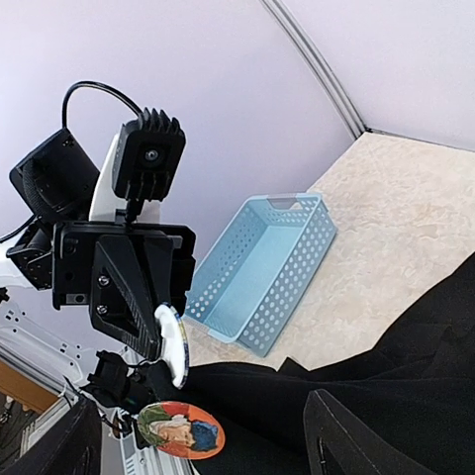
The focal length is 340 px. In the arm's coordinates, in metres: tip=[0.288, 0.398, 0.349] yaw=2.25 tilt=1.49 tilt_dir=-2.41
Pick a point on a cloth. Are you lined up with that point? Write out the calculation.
Cloth: at (440, 346)
Where the gripper would land if lowered vertically: below the image
Gap right in the image ≈ 0.128 m
Gap up in the image ≈ 0.145 m
Image right, in the arm's axes = (cos(yaw), sin(yaw)) = (cos(2.25), sin(2.25)) = (-0.628, 0.778)
Image up, in the arm's axes = (-sin(yaw), cos(yaw)) = (-0.778, -0.628)
Move = gap right × image right + gap up × image up = 0.128 × (-0.628, 0.778) + 0.145 × (-0.778, -0.628) = (-0.193, 0.009) m
New position = tip + move = (0.288, 0.398) + (-0.193, 0.009) = (0.095, 0.407) m
Length of the move = √((-0.193)² + 0.009²) = 0.193 m
Lined up (within 0.02 m)? 0.193 ≥ 0.02, so no
